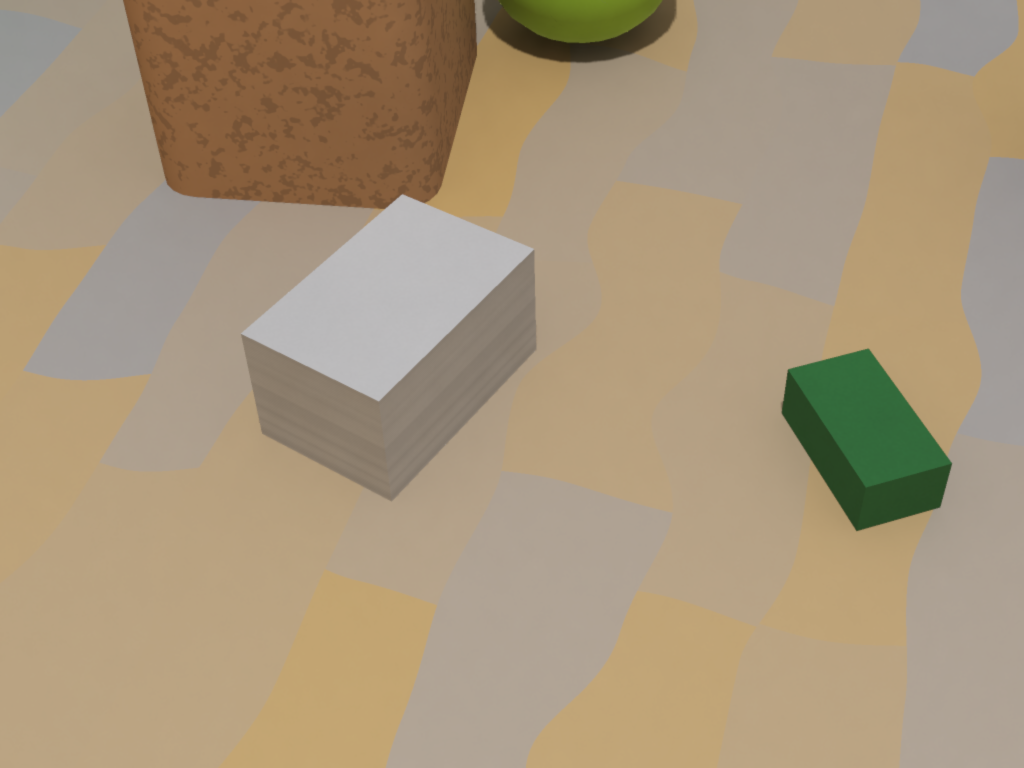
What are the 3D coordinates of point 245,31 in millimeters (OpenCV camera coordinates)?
(-67, -89, 378)

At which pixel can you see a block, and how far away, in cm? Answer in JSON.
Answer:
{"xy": [865, 439], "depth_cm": 32.8}

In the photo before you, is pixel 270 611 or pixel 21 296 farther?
pixel 21 296

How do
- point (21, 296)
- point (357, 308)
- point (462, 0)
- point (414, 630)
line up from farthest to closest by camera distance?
point (462, 0), point (21, 296), point (357, 308), point (414, 630)

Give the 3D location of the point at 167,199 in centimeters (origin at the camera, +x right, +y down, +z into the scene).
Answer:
(-9.7, -5.2, 41.9)

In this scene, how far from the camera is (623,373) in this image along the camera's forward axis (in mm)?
365

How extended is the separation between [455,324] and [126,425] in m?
0.087

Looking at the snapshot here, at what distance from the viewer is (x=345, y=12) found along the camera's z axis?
370mm

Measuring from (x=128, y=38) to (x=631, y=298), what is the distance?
0.201m

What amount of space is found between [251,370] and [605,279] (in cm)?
10.1

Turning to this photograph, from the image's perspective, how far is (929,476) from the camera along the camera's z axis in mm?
323

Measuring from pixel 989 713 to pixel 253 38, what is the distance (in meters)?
0.237

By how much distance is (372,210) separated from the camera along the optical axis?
0.413m

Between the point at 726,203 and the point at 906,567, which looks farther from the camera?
the point at 726,203

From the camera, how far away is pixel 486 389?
0.357 meters

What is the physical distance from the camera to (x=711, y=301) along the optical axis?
383 mm

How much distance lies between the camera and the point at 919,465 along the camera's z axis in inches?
12.67

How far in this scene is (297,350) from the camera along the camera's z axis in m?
0.327
